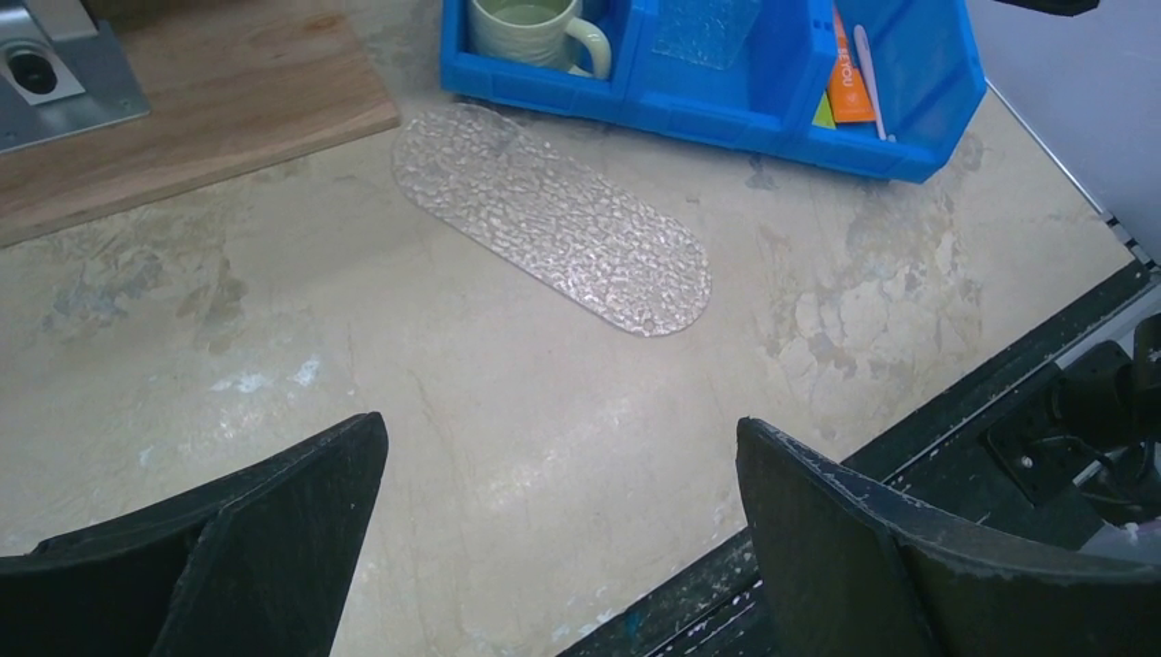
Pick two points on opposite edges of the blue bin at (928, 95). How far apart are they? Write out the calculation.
Physical size: about 45.6 cm
Edges: (449, 91), (985, 91)
Size in pixels = 985 - 449 = 536 px
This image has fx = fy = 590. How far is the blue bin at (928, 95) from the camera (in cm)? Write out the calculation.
Depth = focal length * physical size / size in pixels = 590 * 45.6 / 536 = 50.2 cm
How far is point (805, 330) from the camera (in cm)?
50.8
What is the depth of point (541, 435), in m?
0.431
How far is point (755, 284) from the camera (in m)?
0.515
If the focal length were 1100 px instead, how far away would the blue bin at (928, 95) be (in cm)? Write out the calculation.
Depth = focal length * physical size / size in pixels = 1100 * 45.6 / 536 = 93.6 cm
